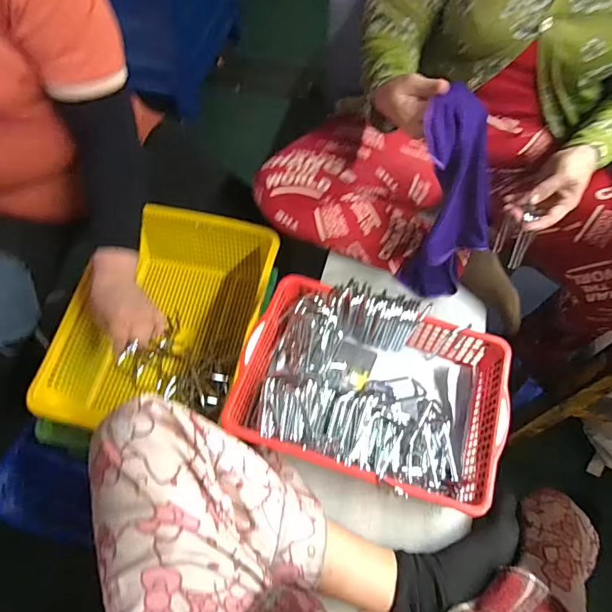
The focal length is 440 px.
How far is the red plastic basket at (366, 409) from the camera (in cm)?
66.3
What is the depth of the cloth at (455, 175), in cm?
65.7
